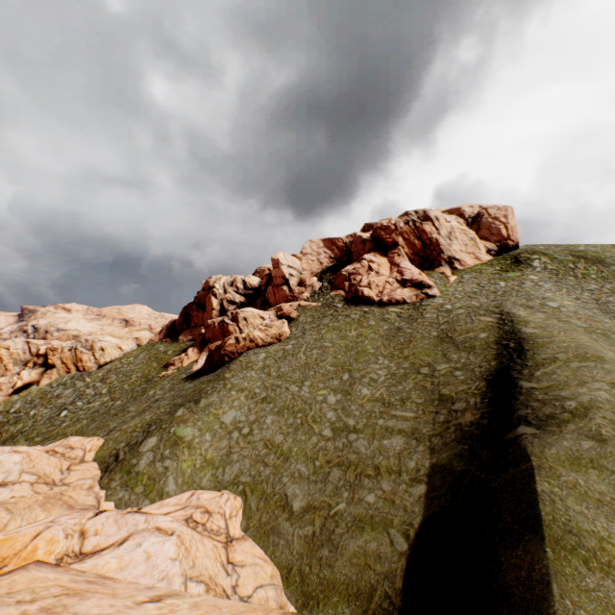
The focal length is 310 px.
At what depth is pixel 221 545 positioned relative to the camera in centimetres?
1558

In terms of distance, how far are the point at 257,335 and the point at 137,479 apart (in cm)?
1833

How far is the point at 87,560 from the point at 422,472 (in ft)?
53.1

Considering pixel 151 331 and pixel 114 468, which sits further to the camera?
pixel 151 331

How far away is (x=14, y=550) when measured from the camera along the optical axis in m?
12.3

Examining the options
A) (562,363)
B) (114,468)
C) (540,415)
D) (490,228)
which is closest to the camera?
(540,415)

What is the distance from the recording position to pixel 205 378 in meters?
34.5

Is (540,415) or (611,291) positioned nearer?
(540,415)

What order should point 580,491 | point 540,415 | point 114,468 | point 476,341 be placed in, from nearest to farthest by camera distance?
point 580,491 < point 540,415 < point 114,468 < point 476,341

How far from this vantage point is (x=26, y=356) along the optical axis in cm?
5797

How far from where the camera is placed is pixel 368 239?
52.0m

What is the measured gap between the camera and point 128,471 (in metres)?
22.1

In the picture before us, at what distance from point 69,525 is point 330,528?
1213 centimetres

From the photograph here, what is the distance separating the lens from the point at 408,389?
2533 cm

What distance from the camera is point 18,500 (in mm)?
15516

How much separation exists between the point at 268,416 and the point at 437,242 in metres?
37.9

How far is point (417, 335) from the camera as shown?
109ft

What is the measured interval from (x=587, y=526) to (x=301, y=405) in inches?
767

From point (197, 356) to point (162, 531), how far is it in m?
33.4

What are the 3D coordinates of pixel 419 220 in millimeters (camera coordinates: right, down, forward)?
(18215, -14149, 50031)

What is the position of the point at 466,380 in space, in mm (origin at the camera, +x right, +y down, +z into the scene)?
(12025, 5486, 23250)

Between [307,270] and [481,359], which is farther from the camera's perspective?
[307,270]

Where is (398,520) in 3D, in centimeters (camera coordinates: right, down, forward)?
(450, 1056, 1525)
